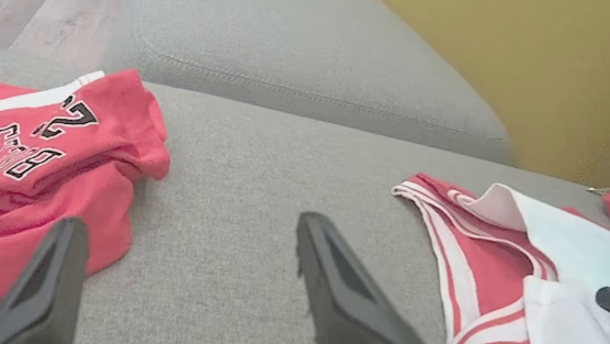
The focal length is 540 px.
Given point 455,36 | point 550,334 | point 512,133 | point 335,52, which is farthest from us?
point 455,36

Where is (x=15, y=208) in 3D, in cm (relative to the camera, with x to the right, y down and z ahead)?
(-13.4, 1.7, 23.1)

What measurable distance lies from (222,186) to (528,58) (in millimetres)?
692

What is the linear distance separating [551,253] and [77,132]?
276 mm

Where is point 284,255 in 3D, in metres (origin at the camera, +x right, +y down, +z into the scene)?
(-0.011, 0.046, 0.301)

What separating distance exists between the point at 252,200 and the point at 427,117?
18.23 inches

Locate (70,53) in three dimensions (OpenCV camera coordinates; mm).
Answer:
(-590, -306, 1289)

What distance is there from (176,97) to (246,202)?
155 millimetres

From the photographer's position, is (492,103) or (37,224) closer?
(37,224)

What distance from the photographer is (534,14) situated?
89.9 centimetres

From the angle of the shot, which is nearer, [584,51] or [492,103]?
[584,51]

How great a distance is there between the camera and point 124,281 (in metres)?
0.243

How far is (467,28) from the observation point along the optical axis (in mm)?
1050

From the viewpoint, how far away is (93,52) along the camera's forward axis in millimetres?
1337

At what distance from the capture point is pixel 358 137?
0.503 meters

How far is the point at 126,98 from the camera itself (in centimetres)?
28.7

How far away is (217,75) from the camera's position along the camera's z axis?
2.116ft

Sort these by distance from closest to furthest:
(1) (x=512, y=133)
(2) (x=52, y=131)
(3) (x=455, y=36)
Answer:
(2) (x=52, y=131) → (1) (x=512, y=133) → (3) (x=455, y=36)

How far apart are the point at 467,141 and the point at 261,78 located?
295mm

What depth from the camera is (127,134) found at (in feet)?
0.923

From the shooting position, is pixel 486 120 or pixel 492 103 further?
pixel 492 103

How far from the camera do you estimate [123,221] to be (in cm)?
25.4

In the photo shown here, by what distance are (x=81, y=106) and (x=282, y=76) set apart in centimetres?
43.4
